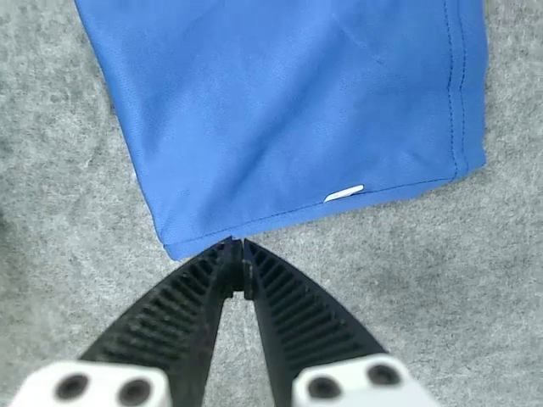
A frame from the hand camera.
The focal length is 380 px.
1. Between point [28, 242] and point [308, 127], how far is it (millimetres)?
178 mm
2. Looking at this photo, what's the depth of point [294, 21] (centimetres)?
17.9 cm
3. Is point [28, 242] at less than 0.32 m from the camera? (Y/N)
Y
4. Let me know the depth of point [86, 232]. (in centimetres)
22.8 cm
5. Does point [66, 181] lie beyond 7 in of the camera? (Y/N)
Y
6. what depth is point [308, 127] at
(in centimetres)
19.5 cm
